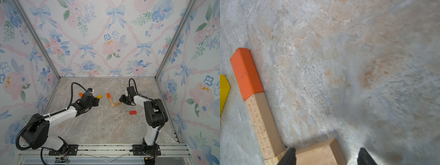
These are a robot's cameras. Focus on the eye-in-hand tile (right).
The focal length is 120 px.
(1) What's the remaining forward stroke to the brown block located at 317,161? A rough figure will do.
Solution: 0.01 meters
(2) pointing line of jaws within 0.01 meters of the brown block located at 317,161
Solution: No
